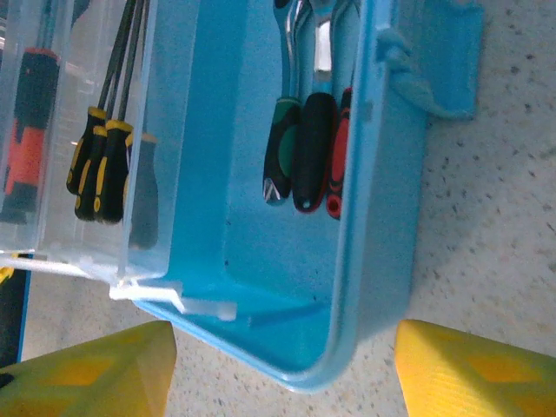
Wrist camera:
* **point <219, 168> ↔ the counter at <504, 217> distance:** 17.3 centimeters
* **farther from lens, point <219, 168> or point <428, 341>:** point <219, 168>
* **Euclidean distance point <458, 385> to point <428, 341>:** 1.3 centimeters
